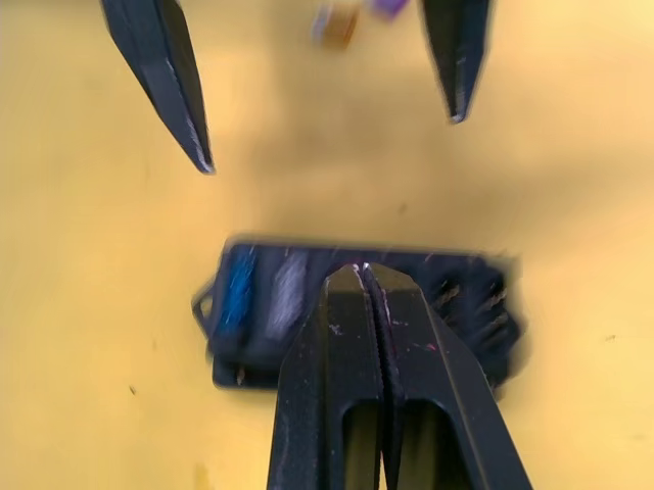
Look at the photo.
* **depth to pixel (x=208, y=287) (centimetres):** 14.5
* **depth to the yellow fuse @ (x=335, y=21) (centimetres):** 18.4
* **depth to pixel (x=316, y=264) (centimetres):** 12.9
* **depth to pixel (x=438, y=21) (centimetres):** 11.3
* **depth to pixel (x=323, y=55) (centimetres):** 18.0
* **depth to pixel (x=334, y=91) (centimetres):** 17.4
